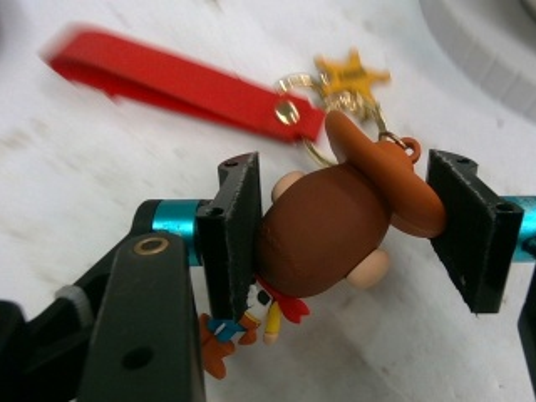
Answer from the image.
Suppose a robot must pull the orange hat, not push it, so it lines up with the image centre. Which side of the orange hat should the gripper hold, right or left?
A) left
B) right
A
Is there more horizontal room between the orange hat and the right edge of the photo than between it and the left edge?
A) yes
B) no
B
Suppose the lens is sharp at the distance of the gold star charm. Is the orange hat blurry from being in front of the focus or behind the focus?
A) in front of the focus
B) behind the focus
A
